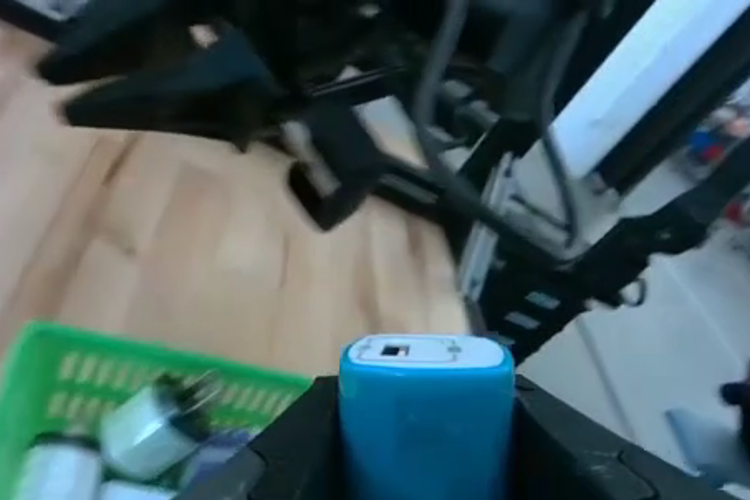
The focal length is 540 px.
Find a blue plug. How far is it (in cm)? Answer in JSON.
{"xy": [426, 383], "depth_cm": 8.1}
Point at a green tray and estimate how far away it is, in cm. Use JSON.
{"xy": [73, 370], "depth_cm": 22.4}
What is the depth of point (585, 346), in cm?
242.4
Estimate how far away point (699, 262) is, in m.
4.573
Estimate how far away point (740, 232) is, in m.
5.465
